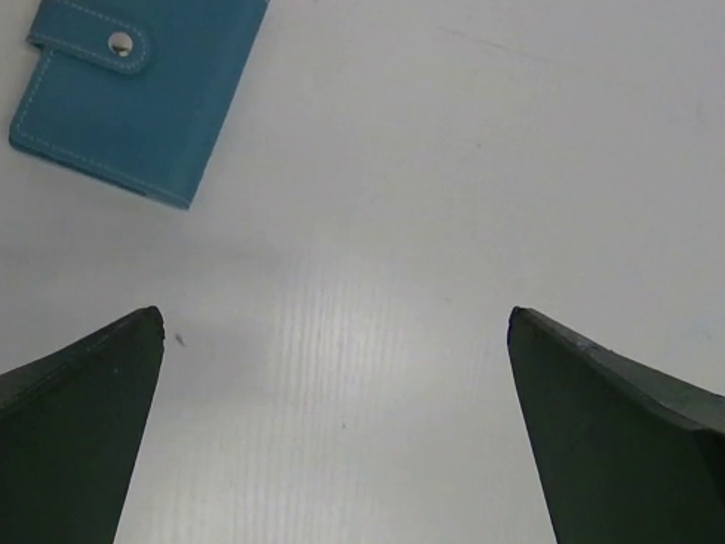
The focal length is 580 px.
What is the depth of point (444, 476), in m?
0.298
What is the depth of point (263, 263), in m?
0.272
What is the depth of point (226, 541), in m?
0.264
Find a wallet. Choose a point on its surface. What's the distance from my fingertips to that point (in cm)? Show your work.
Where the fingertips would meet: pixel (336, 325), depth: about 14.9 cm
Wallet: pixel (147, 40), depth: about 24.1 cm
Forward = object depth - fingertip depth = 24.1 - 14.9 = 9.2 cm
Right of the fingertips: about -8.0 cm
Down from the fingertips: about -10.8 cm
Distance = sqrt(forward^2 + right^2 + down^2) = sqrt(9.2^2 + (-8.0)^2 + (-10.8)^2) = 16.3 cm
